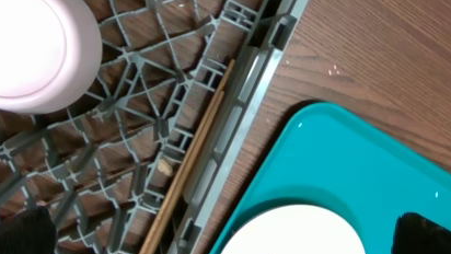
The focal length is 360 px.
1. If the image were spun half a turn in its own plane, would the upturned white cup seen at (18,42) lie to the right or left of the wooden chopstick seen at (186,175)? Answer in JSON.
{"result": "right"}
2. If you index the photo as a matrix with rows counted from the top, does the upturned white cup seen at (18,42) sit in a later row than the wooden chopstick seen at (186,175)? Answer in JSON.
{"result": "no"}
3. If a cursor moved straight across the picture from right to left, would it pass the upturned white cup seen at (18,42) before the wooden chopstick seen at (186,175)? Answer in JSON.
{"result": "no"}
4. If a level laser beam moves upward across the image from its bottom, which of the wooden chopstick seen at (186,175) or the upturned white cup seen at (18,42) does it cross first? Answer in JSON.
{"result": "the wooden chopstick"}
